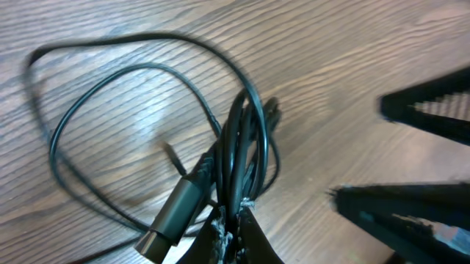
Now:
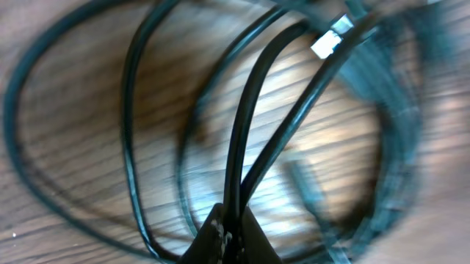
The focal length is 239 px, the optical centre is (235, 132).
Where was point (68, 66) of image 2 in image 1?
[23, 128]
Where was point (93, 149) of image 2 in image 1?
[37, 168]
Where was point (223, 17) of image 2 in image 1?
[100, 97]
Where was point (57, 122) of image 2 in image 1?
[15, 157]
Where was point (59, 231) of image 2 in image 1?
[14, 224]
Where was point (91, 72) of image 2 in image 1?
[35, 129]
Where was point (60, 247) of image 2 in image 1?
[13, 236]
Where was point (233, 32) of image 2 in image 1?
[106, 102]
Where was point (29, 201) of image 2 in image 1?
out of view
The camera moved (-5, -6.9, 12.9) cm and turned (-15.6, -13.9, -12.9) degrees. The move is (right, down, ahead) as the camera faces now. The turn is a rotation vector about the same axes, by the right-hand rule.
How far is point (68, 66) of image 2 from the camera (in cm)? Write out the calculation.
Match in image 1: (23, 128)
Lens distortion: small
With the camera's turn undone = (23, 128) rotated by (15.6, 13.9, 12.9) degrees = (112, 30)
Parallax in x = 112 − 68 = 44 px
Pixels from centre = 112 − 235 = -123 px
Depth = (focal length × move right − pixels from centre × move ahead) ÷ parallax = (239 × (-5) − (-123) × 12.9) ÷ 44 = (-1195 − (-1586.7)) ÷ 44 = 391.7 ÷ 44 = 8.9 cm
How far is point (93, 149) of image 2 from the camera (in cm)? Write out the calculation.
Match in image 1: (37, 168)
Lens distortion: small
With the camera's turn undone = (37, 168) rotated by (15.6, 13.9, 12.9) degrees = (121, 69)
Parallax in y = 69 − 149 = -80 px
Pixels from centre = 69 − 132 = -63 px
Depth = (focal length × move down − pixels from centre × move ahead) ÷ parallax = (239 × (-6.9) − (-63) × 12.9) ÷ (-80) = (-1649.1 − (-812.7)) ÷ (-80) = -836.4 ÷ (-80) = 10.5 cm
